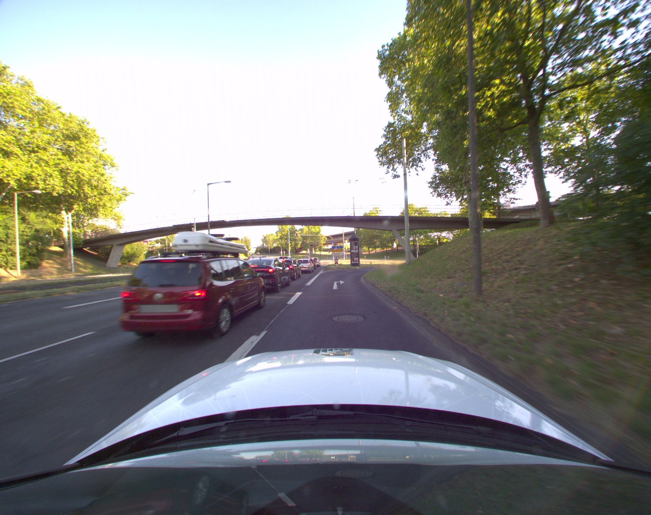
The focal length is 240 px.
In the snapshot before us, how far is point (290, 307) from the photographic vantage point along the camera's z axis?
7139 millimetres

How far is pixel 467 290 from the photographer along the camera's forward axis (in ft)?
25.0

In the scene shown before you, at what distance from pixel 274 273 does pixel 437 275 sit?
7603 millimetres

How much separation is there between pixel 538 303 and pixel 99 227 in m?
64.2

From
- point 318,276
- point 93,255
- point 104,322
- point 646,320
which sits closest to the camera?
point 646,320

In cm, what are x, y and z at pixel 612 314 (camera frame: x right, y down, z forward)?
(454, 93, 392)

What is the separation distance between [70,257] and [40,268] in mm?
7390

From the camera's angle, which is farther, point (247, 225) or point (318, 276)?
point (247, 225)

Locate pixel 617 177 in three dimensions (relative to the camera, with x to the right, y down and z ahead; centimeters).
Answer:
(532, -144, 451)

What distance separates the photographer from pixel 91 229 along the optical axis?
4735 cm

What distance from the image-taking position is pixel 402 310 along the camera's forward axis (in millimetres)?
6611

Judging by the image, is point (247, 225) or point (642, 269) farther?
point (247, 225)

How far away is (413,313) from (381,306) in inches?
61.8

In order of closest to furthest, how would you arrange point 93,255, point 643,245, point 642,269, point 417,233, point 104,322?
point 642,269 < point 643,245 < point 104,322 < point 93,255 < point 417,233

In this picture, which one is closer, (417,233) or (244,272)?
(244,272)

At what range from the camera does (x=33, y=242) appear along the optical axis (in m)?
30.9

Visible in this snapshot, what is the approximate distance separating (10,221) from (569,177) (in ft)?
163

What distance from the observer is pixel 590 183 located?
14.5 ft

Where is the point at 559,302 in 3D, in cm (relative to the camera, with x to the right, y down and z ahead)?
(464, 92, 493)

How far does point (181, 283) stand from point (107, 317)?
4.27 m

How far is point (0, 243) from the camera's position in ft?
91.8

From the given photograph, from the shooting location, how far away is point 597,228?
4817 mm

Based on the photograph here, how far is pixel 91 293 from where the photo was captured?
10.9m
